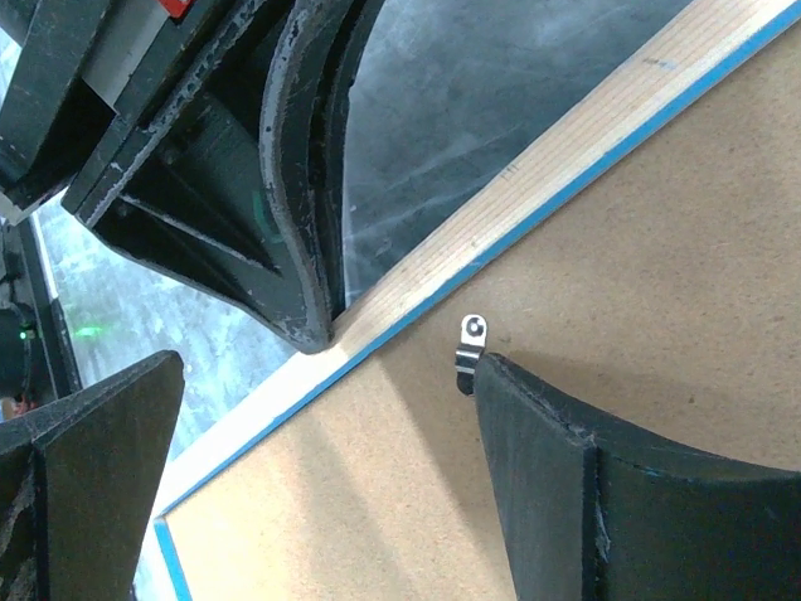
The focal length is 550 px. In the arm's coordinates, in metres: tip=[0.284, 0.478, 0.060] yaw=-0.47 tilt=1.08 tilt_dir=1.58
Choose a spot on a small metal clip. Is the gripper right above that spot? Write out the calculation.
Small metal clip: pixel (470, 349)
Where the gripper would land: (397, 357)
Gap right in the picture ≈ 0.025 m
Gap up in the picture ≈ 0.004 m
Picture right, in the arm's axes = (cos(yaw), sin(yaw)) = (cos(-0.47), sin(-0.47)) = (0.892, -0.453)
Picture up, in the arm's axes = (-sin(yaw), cos(yaw)) = (0.453, 0.892)
Move = gap right · picture right + gap up · picture up = 0.025 · (0.892, -0.453) + 0.004 · (0.453, 0.892) = (0.024, -0.008) m
Goal = tip + move = (0.284, 0.478) + (0.024, -0.008) = (0.308, 0.470) m
Length of the move = √(0.024² + (-0.008)²) = 0.025 m
Lined up (within 0.02 m)? 0.025 ≥ 0.02, so no
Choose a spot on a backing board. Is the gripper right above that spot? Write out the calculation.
Backing board: pixel (687, 274)
Where the gripper would land: (397, 357)
Gap right in the picture ≈ 0.079 m
Gap up in the picture ≈ 0.023 m
Picture right, in the arm's axes = (cos(yaw), sin(yaw)) = (cos(-0.47), sin(-0.47)) = (0.892, -0.453)
Picture up, in the arm's axes = (-sin(yaw), cos(yaw)) = (0.453, 0.892)
Move = gap right · picture right + gap up · picture up = 0.079 · (0.892, -0.453) + 0.023 · (0.453, 0.892) = (0.081, -0.015) m
Goal = tip + move = (0.284, 0.478) + (0.081, -0.015) = (0.365, 0.463) m
Length of the move = √(0.081² + (-0.015)²) = 0.082 m
Lined up (within 0.02 m)? 0.082 ≥ 0.02, so no
